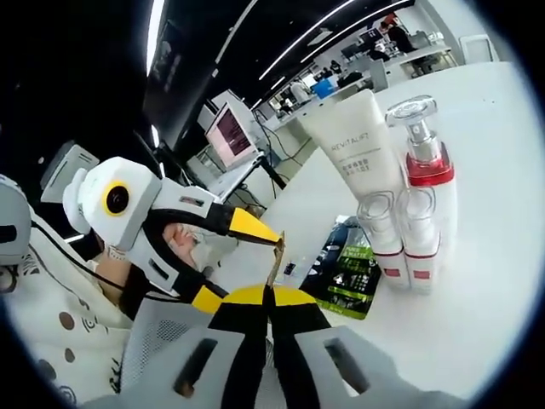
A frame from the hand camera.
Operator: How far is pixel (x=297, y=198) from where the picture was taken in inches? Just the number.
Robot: 19.2
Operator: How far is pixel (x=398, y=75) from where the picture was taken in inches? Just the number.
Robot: 48.3
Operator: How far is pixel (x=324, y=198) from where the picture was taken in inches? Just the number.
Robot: 15.5
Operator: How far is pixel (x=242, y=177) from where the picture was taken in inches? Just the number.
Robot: 23.6
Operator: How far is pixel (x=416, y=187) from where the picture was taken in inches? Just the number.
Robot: 3.4
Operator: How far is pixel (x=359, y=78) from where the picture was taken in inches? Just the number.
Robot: 65.8
